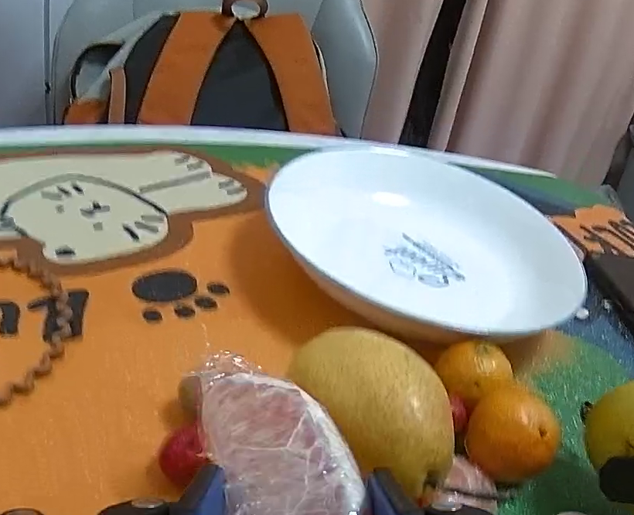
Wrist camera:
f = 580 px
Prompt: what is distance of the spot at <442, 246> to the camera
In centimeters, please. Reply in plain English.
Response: Roughly 39.9cm.

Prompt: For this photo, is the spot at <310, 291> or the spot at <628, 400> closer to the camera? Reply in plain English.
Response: The spot at <628, 400>, it seems.

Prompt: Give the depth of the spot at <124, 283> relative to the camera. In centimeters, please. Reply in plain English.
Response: The camera is 31.5cm from the spot at <124, 283>.

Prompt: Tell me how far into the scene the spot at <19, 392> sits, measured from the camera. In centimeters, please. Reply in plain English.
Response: 23.6cm or so.

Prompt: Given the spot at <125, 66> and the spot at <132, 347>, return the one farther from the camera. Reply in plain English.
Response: That would be the spot at <125, 66>.

